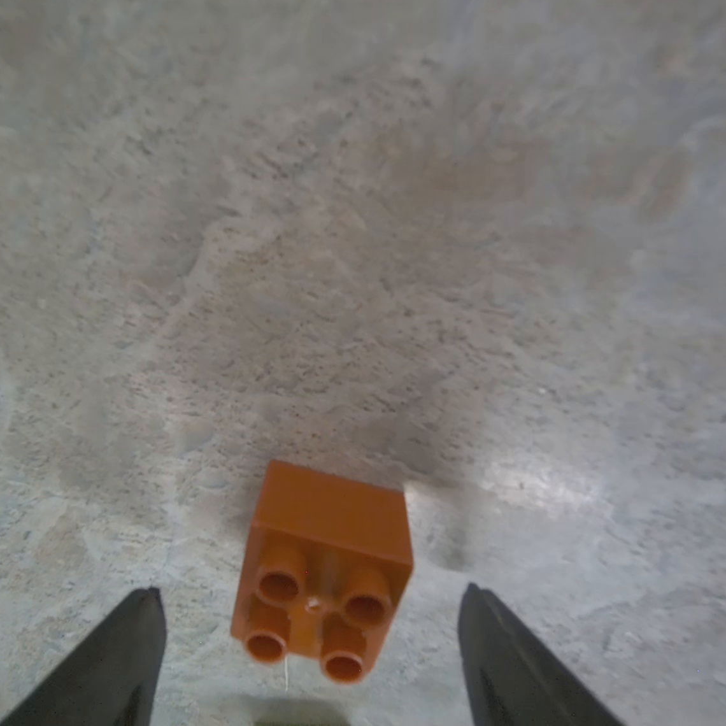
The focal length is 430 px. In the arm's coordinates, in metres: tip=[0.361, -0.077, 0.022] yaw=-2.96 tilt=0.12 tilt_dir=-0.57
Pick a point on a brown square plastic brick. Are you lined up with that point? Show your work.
Brown square plastic brick: at (332, 538)
Where the gripper would land: (313, 604)
Error right in the image: about 0.004 m
Error up in the image: about 0.025 m
Image right, in the arm's axes = (cos(yaw), sin(yaw)) = (cos(-2.96), sin(-2.96)) = (-0.984, -0.181)
Image up, in the arm's axes = (-sin(yaw), cos(yaw)) = (0.181, -0.984)
Move = error right * image right + error up * image up = 0.004 * (-0.984, -0.181) + 0.025 * (0.181, -0.984) = (0.001, -0.025) m
Goal = tip + move = (0.361, -0.077) + (0.001, -0.025) = (0.362, -0.102) m
Length of the move = sqrt(0.001^2 + (-0.025)^2) = 0.025 m
Lined up (within 0.02 m)? 0.025 >= 0.02, so no
